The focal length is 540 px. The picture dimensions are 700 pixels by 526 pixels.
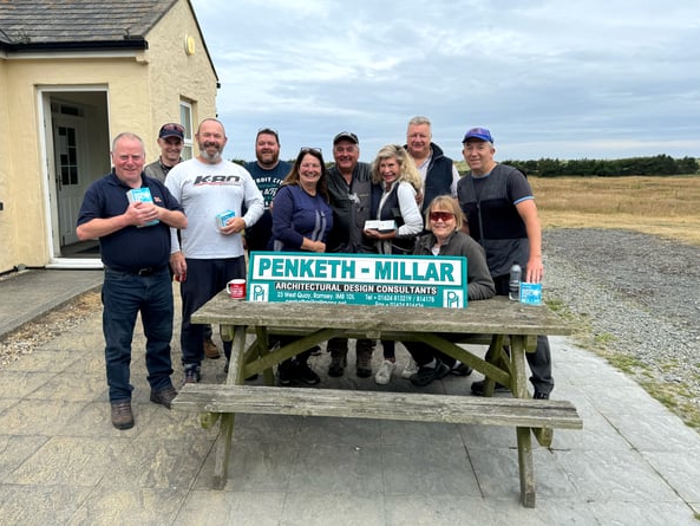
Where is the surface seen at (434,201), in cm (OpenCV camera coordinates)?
(58, -42, 370)

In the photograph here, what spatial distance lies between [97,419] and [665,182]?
55355 millimetres

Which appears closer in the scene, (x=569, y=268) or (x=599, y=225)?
(x=569, y=268)

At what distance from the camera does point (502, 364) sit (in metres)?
3.98

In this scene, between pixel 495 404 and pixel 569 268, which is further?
pixel 569 268

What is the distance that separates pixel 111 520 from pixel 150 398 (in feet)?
4.90

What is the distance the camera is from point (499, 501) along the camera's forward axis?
2.94 metres

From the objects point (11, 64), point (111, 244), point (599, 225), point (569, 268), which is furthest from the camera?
point (599, 225)

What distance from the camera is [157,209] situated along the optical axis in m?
3.49

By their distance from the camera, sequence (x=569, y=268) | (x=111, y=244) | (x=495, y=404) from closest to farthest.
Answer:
1. (x=495, y=404)
2. (x=111, y=244)
3. (x=569, y=268)

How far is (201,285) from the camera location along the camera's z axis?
4.17 m

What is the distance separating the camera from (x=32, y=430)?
3584mm

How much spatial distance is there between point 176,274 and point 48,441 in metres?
1.41

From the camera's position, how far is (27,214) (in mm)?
8271

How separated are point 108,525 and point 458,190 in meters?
3.10

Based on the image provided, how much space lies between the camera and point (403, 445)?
11.6 feet

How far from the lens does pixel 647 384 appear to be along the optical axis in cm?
468

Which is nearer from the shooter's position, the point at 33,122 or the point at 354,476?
the point at 354,476

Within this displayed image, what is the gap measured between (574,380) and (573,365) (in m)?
0.41

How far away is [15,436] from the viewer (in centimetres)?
350

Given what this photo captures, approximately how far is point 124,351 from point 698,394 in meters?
4.55

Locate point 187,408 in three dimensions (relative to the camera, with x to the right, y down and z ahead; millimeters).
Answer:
(-873, 778, 2868)

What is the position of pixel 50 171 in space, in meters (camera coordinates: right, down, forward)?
(-4.70, -1.42, 8.33)
